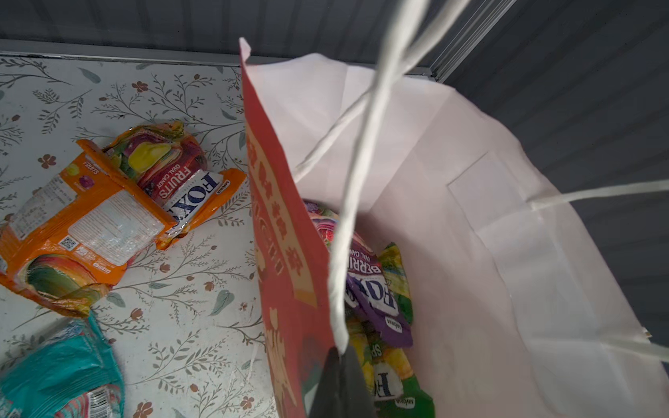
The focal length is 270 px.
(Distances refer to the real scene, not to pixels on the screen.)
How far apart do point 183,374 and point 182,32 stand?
469mm

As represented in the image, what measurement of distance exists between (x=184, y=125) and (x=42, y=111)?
0.155 m

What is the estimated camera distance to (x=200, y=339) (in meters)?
0.326

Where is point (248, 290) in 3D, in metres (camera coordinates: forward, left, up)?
(0.362, 0.115, -0.102)

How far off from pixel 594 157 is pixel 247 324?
0.639m

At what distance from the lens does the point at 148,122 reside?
387 mm

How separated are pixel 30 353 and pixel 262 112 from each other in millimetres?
365

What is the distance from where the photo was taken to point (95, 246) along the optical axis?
28.0cm

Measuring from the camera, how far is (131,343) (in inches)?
11.91

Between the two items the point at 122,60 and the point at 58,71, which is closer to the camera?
the point at 58,71

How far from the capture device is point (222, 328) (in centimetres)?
33.8

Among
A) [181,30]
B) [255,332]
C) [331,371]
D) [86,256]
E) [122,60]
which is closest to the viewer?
[331,371]

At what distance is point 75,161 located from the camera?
0.303 meters

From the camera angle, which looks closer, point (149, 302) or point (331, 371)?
point (331, 371)

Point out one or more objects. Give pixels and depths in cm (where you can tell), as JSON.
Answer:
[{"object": "purple packet", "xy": [371, 285], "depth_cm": 23.9}, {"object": "teal packet", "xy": [52, 379], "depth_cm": 24.2}, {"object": "green-yellow packet", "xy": [396, 387]}, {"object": "white cord handle", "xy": [371, 135]}]

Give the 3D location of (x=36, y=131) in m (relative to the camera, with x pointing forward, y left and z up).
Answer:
(0.335, 0.363, 0.088)

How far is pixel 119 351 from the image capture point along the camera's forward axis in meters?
0.297

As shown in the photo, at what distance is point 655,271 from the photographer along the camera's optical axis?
1.409ft
